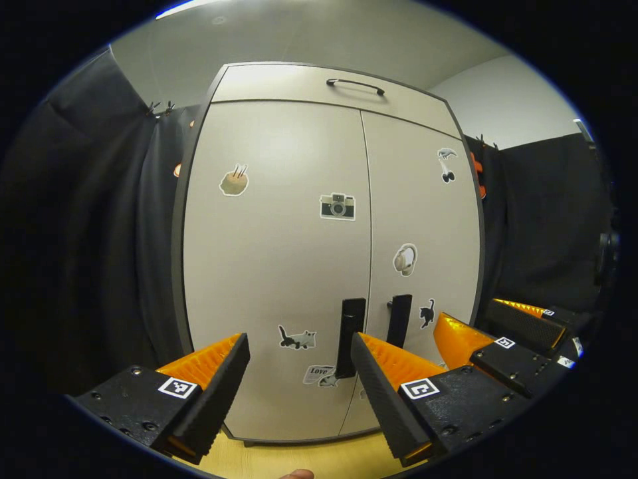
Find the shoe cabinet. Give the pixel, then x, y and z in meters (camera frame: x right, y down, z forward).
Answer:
[335, 83], at (0.040, -0.328, 0.292)

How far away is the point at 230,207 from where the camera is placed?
0.835ft

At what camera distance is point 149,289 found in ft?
1.907

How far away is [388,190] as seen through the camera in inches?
11.59

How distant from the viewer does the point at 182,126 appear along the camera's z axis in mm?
638

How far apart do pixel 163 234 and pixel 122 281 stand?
0.843ft

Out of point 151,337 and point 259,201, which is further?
point 151,337

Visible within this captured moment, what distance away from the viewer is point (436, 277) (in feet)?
0.984

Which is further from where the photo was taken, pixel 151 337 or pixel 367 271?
pixel 151 337

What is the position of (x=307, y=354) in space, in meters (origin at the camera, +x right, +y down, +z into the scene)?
(-0.014, 0.191, 0.268)

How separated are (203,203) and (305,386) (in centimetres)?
35.4

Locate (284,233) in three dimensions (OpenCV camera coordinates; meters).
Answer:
(-0.044, -0.009, 0.268)

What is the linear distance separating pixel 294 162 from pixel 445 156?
0.276 meters

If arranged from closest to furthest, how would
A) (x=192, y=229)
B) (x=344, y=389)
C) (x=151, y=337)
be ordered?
(x=192, y=229) < (x=344, y=389) < (x=151, y=337)

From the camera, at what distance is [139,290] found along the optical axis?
0.566 metres

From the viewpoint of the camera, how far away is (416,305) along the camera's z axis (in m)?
0.294

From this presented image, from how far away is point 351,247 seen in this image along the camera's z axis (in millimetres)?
283

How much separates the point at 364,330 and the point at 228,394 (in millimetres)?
241
